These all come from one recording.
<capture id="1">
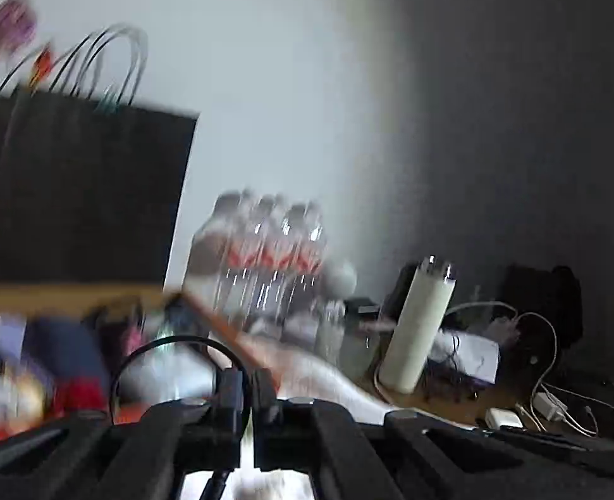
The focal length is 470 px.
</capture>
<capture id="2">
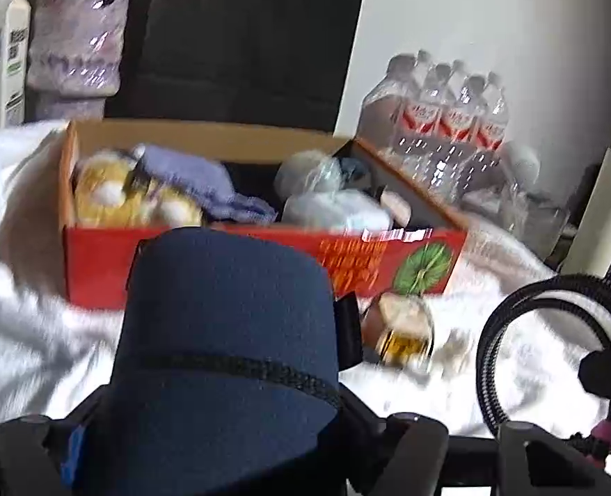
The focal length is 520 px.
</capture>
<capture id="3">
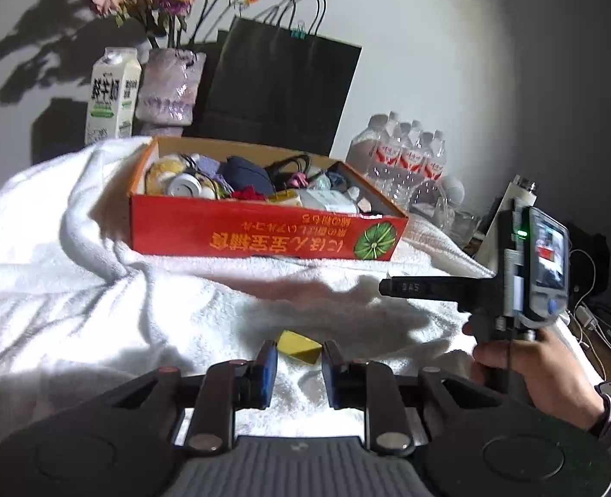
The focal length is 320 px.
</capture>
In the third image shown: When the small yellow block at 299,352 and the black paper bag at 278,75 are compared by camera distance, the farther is the black paper bag.
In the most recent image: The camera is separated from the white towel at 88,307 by 19.3 centimeters.
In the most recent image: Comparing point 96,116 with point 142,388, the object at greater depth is point 96,116.
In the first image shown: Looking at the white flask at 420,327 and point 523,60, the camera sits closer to the white flask at 420,327.
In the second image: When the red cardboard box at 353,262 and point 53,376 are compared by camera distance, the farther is the red cardboard box at 353,262.
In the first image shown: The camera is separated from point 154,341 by 47.6 centimeters.
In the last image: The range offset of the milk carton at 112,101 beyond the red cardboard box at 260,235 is 10.9 centimeters.
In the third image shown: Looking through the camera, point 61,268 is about 24.3 centimeters away.
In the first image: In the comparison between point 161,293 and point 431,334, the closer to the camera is point 161,293.
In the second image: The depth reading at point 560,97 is 79.2 centimeters.
